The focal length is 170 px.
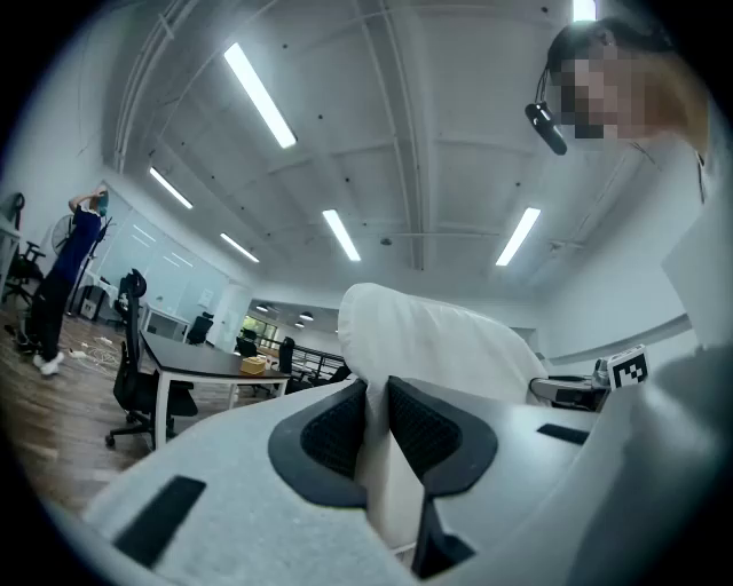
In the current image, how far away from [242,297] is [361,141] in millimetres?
5738

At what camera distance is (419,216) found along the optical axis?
2610 mm

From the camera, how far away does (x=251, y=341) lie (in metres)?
2.376

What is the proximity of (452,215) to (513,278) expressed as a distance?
2.237m

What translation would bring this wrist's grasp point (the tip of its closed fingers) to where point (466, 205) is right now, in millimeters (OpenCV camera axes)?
(1484, -1443, 2246)

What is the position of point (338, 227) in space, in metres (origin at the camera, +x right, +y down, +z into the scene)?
(-0.488, -0.979, 2.430)

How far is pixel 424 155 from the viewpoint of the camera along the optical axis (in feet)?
5.593

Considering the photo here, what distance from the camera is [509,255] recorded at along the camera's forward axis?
86.43 inches

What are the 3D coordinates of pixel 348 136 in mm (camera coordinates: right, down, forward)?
(-310, -2128, 1862)

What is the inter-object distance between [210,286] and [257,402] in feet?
12.201

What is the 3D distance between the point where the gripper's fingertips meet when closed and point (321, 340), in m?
6.321

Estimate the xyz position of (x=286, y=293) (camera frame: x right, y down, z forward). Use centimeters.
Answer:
(-248.5, 0.0, 478.6)

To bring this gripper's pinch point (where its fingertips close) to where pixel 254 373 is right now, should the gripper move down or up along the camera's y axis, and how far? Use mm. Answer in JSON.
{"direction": "down", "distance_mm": 589}

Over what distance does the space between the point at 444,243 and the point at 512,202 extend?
1436 mm

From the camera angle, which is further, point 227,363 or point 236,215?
point 236,215

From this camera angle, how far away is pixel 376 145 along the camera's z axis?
1.876 metres

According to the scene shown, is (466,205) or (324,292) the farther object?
(324,292)

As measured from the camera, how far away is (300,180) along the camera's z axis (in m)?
2.700

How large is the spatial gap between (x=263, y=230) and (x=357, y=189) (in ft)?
10.448

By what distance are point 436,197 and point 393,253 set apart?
1784mm

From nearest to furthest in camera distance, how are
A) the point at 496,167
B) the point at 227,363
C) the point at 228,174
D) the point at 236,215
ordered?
the point at 227,363
the point at 496,167
the point at 228,174
the point at 236,215

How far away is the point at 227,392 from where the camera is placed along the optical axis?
1.961 metres

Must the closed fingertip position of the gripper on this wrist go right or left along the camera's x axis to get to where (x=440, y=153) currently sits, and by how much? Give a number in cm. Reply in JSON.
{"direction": "right", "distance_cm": 87.0}

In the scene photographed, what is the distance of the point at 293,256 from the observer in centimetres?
523.4

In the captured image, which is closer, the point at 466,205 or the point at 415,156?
the point at 415,156

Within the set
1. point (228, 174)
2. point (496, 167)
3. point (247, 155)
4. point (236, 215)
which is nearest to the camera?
point (496, 167)

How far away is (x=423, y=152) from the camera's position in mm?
1682
